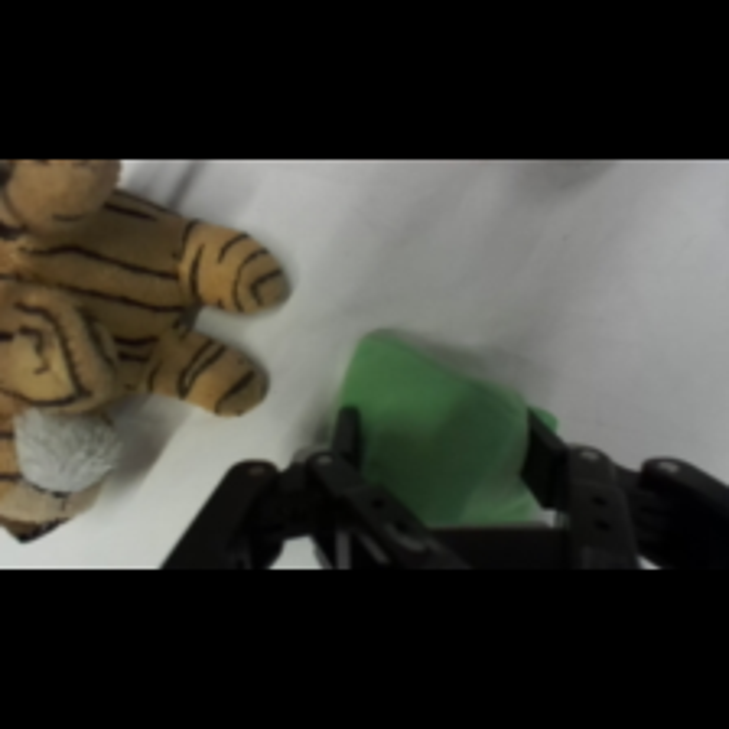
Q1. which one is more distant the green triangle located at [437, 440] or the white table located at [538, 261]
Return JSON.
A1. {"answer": "white table"}

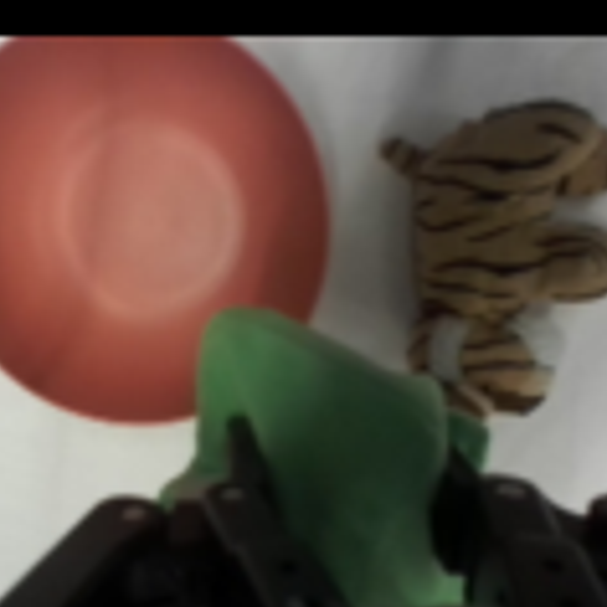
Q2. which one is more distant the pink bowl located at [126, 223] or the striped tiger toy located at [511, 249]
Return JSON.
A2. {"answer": "pink bowl"}

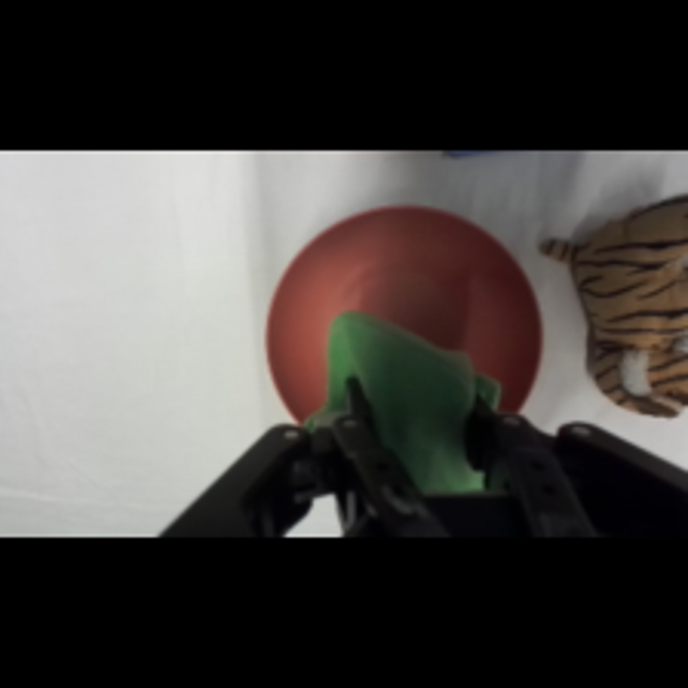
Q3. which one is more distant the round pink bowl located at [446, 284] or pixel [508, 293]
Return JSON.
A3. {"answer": "round pink bowl located at [446, 284]"}

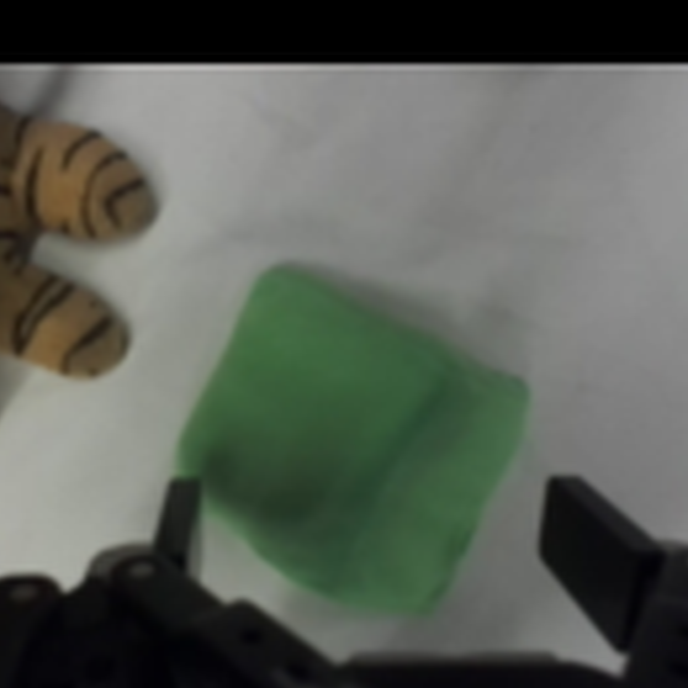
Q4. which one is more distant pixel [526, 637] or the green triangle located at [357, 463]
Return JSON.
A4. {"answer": "pixel [526, 637]"}

